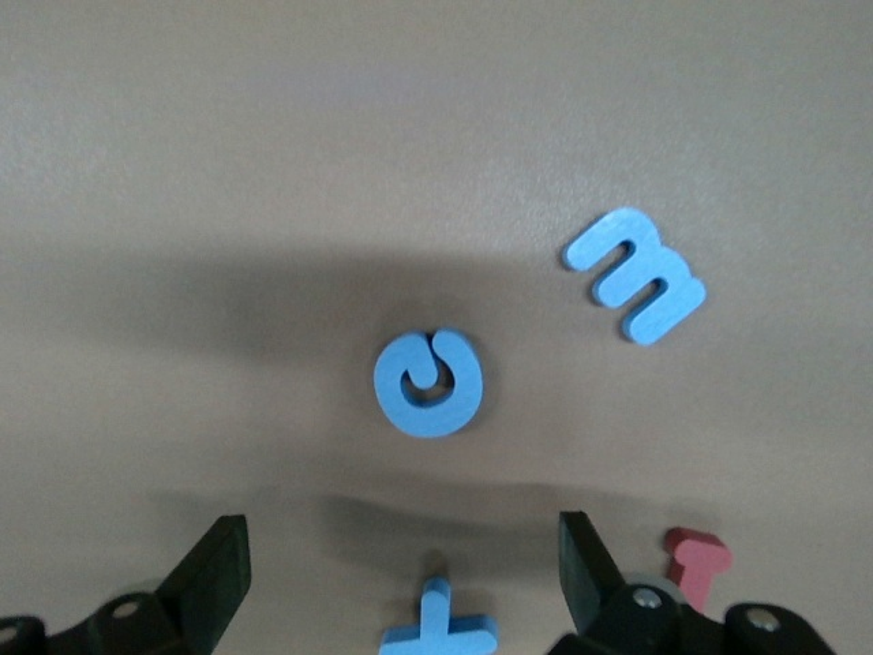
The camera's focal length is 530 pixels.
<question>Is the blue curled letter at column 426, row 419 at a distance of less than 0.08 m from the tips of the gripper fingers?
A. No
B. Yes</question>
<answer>B</answer>
